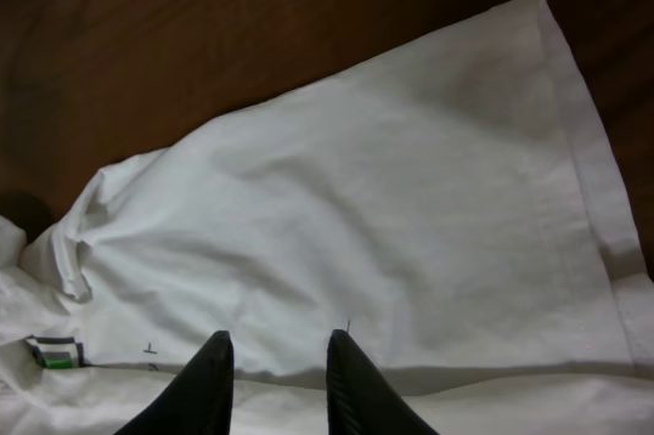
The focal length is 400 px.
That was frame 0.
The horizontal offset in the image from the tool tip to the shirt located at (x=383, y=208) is 2.2 inches to the right.
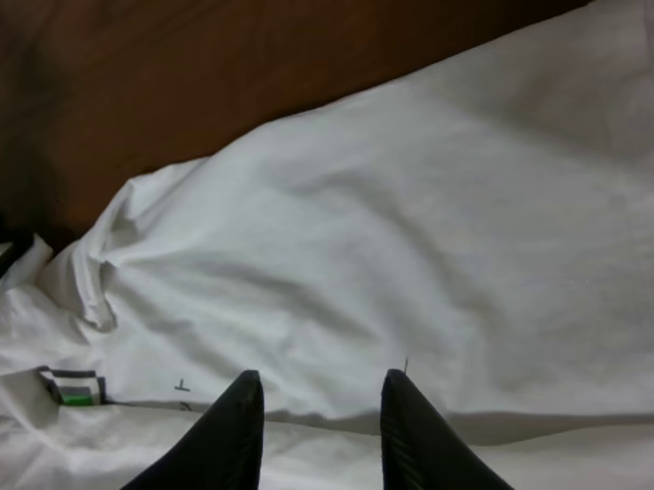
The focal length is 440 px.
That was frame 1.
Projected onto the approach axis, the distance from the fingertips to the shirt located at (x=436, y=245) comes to 5.0 inches.
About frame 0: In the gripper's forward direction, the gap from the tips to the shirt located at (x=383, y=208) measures 5.1 inches.
